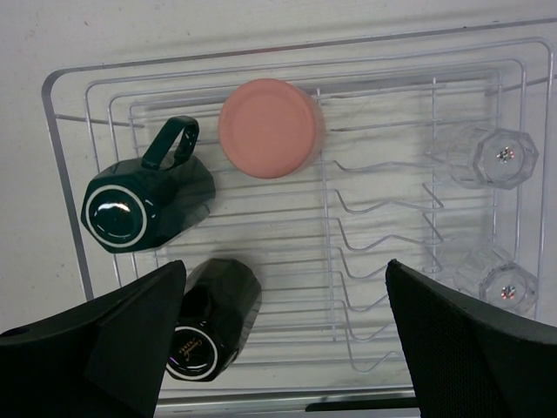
Operator: I'm wondering whether the dark teal mug at (140, 202) is less wide than 9 centimetres. (Y/N)
Robot: Y
Operator: Distance of the dish rack from the lens?
Robot: 38.1 centimetres
